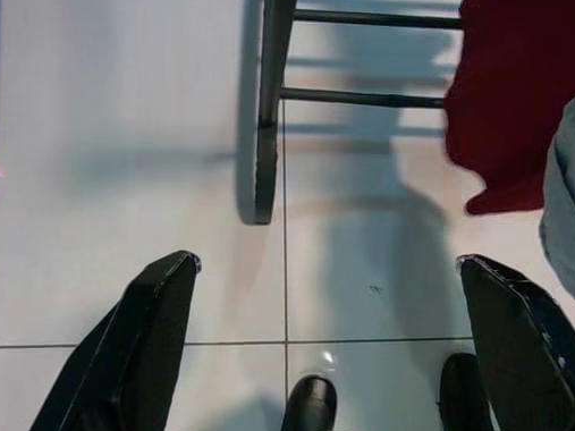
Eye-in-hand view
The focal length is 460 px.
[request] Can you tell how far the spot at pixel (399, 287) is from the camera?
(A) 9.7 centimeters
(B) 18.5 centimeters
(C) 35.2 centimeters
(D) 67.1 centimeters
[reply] (D) 67.1 centimeters
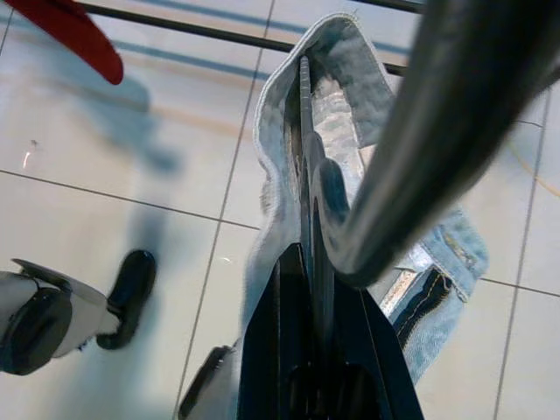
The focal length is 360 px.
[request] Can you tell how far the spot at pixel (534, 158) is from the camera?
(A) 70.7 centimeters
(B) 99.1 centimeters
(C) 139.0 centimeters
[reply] (A) 70.7 centimeters
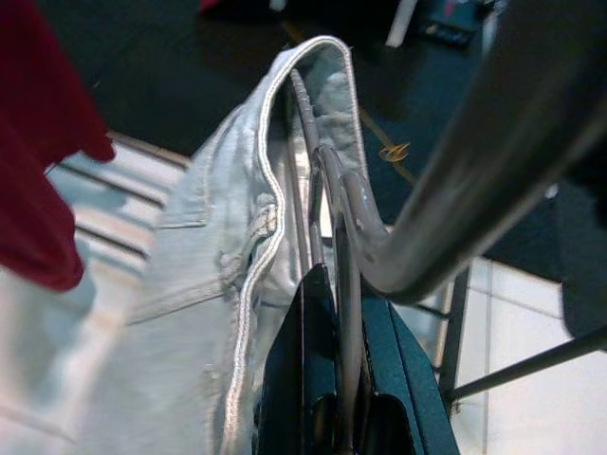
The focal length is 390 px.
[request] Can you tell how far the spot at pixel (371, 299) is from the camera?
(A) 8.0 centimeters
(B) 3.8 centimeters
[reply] (A) 8.0 centimeters
